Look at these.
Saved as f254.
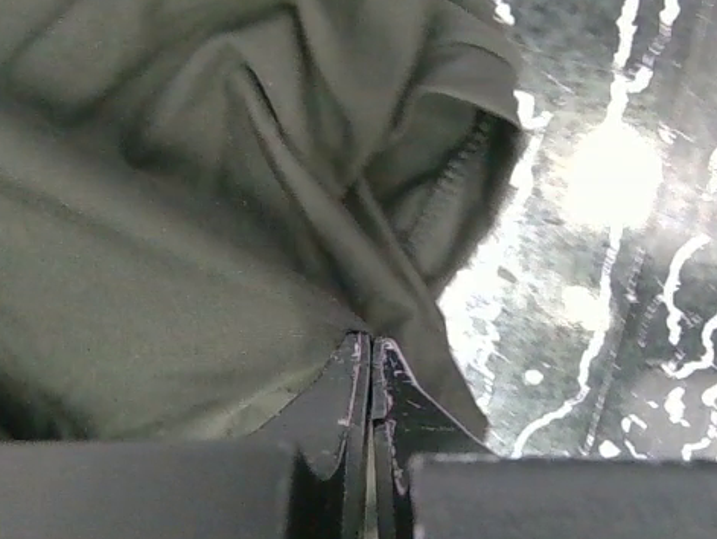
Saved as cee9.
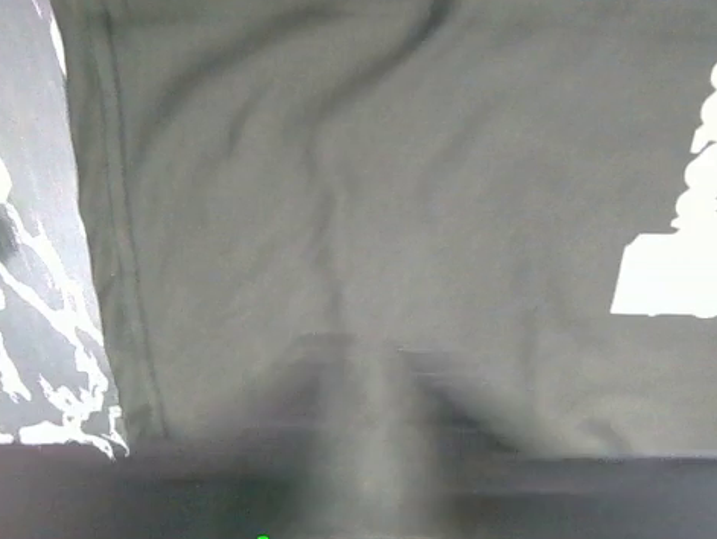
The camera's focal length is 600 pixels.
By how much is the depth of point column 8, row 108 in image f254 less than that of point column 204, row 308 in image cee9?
9 centimetres
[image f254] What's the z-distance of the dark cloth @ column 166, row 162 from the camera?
17 centimetres
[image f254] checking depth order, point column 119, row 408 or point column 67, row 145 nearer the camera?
point column 67, row 145
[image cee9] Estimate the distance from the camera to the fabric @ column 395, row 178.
23 centimetres
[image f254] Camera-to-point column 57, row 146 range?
17 centimetres
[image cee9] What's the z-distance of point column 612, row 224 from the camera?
23 centimetres
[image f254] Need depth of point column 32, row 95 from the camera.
16 centimetres
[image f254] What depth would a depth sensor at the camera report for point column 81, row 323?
19 centimetres
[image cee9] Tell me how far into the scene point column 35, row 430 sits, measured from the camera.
29 centimetres
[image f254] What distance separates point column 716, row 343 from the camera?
21 centimetres
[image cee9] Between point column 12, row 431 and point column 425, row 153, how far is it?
24 centimetres
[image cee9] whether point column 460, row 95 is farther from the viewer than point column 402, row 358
no
